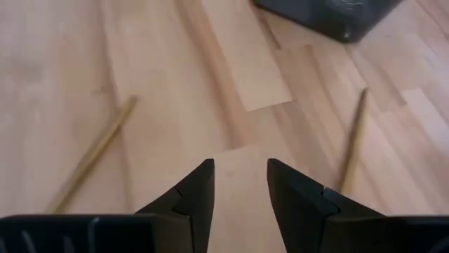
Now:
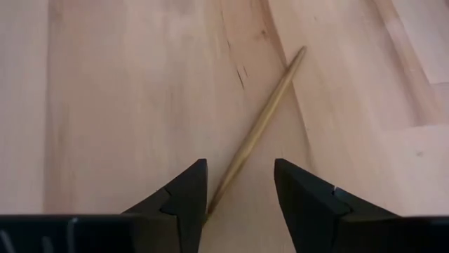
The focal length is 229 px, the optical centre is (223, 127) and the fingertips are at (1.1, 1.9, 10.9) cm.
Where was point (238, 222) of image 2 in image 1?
out of view
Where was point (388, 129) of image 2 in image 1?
[203, 155]
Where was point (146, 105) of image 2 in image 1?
out of view
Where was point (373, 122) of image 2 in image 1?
[190, 151]
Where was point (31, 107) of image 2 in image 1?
out of view
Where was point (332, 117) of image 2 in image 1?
[153, 150]
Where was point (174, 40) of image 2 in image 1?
[23, 99]
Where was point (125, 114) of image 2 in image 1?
out of view
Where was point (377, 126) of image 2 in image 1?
[193, 154]
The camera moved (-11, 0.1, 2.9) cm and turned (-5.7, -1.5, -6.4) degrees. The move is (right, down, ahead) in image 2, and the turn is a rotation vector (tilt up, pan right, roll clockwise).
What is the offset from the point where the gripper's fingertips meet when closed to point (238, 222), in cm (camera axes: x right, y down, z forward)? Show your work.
Same point in image 1: out of view, so can't triangulate
Depth by eye ≈ 11.3 cm
Right of the camera = (x - centre x) × depth / focal length = (238 - 223) × 11.3 / 229 = 0.7 cm
Down from the camera = (y - centre y) × depth / focal length = (222 - 127) × 11.3 / 229 = 4.7 cm
Offset = (right, down, depth) - fingertips = (0.7, 4.7, 11.3) - (1.1, 1.9, 10.9) = (-0.4, 2.8, 0.4) cm
Between the fingers? no
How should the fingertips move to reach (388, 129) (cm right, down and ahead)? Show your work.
Same point in image 1: (203, 155)
Lens distortion: small
Without the rotation = (203, 155) rotated by (5.7, 1.5, 6.4) degrees = (207, 130)
Parallax in x = 207 - 388 = -181 px
Pixels from centre = 207 - 223 = -16 px
Depth = (focal length × move right - pixels from centre × move ahead) / parallax = (229 × (-11) - (-16) × 2.9) / (-181) = (-2519 - (-46.4)) / (-181) = -2472.6 / (-181) = 13.7 cm
Right of the camera = (x - centre x) × depth / focal length = (388 - 223) × 13.7 / 229 = 9.9 cm
Down from the camera = (y - centre y) × depth / focal length = (129 - 127) × 13.7 / 229 = 0.1 cm
Offset = (right, down, depth) - fingertips = (9.9, 0.1, 13.7) - (1.1, 1.9, 10.9) = (8.8, -1.8, 2.8) cm
Between the fingers? no
